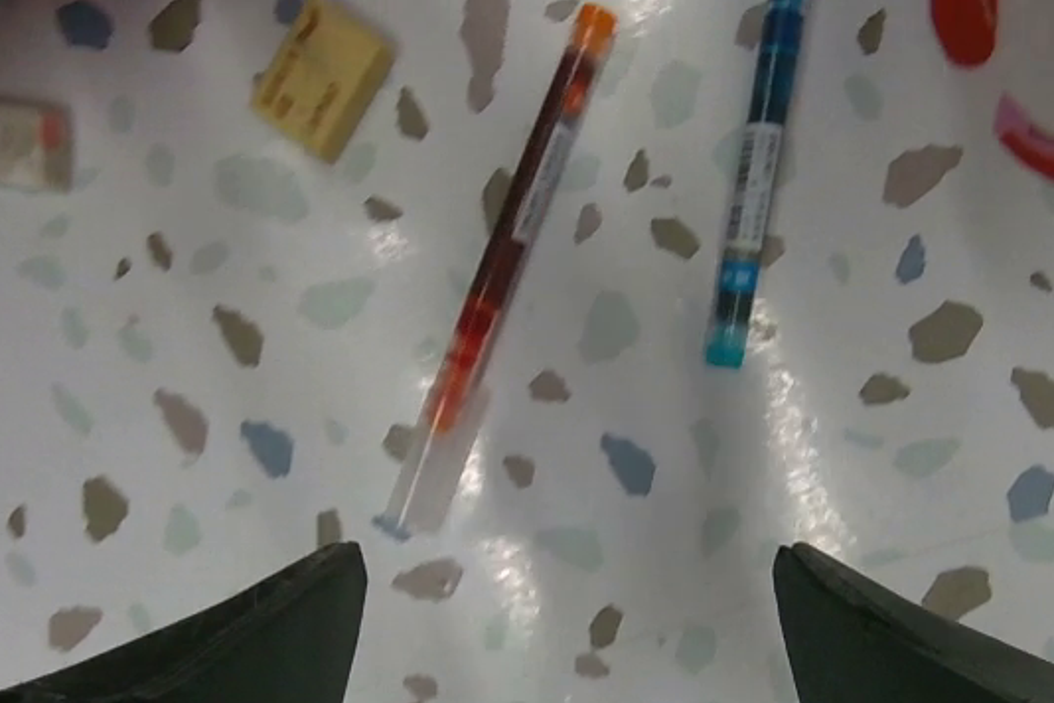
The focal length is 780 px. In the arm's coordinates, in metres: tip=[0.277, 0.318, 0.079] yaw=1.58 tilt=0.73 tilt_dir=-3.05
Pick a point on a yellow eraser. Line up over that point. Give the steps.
Yellow eraser: at (326, 72)
Spot straight below the gripper: (585, 496)
Offset right in the image ≈ -0.063 m
Offset up in the image ≈ 0.108 m
Image right, in the arm's axes = (cos(yaw), sin(yaw)) = (cos(1.58), sin(1.58)) = (-0.009, 1.000)
Image up, in the arm's axes = (-sin(yaw), cos(yaw)) = (-1.000, -0.009)
Move = offset right × image right + offset up × image up = -0.063 × (-0.009, 1.000) + 0.108 × (-1.000, -0.009) = (-0.107, -0.064) m
New position = tip + move = (0.277, 0.318) + (-0.107, -0.064) = (0.170, 0.254) m
Length of the move = √((-0.107)² + (-0.064)²) = 0.125 m
Lined up before the move (within 0.02 m)? 0.125 ≥ 0.02, so no
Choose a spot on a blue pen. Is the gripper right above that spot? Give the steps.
Blue pen: at (768, 91)
Spot straight below the gripper: (585, 496)
Offset right in the image ≈ 0.044 m
Offset up in the image ≈ 0.102 m
Image right, in the arm's axes = (cos(yaw), sin(yaw)) = (cos(1.58), sin(1.58)) = (-0.009, 1.000)
Image up, in the arm's axes = (-sin(yaw), cos(yaw)) = (-1.000, -0.009)
Move = offset right × image right + offset up × image up = 0.044 × (-0.009, 1.000) + 0.102 × (-1.000, -0.009) = (-0.102, 0.043) m
New position = tip + move = (0.277, 0.318) + (-0.102, 0.043) = (0.175, 0.361) m
Length of the move = √((-0.102)² + 0.043²) = 0.111 m
Lined up (within 0.02 m)? 0.111 ≥ 0.02, so no
